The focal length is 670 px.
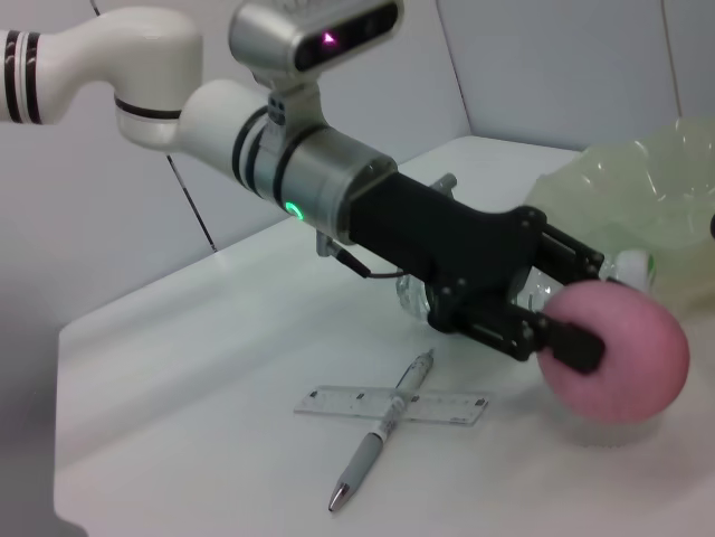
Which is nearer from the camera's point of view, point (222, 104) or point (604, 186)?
point (222, 104)

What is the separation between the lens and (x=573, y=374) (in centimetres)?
32.3

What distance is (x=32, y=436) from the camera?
85.1 centimetres

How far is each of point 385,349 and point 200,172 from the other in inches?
17.17

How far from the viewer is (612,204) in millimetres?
560

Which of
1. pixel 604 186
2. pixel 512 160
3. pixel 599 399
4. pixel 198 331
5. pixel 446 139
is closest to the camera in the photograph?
pixel 599 399

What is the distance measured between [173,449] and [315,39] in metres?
0.309

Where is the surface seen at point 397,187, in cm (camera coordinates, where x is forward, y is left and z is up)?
(36.9, -1.8, 4.5)

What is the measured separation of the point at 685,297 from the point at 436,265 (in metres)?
0.195

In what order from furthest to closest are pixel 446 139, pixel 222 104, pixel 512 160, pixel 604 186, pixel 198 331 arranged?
1. pixel 446 139
2. pixel 512 160
3. pixel 198 331
4. pixel 604 186
5. pixel 222 104

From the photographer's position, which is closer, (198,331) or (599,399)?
(599,399)

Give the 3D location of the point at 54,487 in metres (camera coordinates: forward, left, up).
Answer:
(0.501, 0.228, -0.159)

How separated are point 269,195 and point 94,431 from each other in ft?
0.944

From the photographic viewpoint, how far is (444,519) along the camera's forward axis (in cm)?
34.3

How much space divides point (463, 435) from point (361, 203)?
148mm

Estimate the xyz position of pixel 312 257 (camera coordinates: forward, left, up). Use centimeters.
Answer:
(73.8, 5.8, 1.4)

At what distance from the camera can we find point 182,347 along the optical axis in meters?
0.645

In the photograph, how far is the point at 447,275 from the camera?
13.21 inches

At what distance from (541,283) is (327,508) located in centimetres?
19.9

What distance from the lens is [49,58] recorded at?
424mm

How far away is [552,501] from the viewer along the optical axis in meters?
0.330

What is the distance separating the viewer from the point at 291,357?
0.553 meters
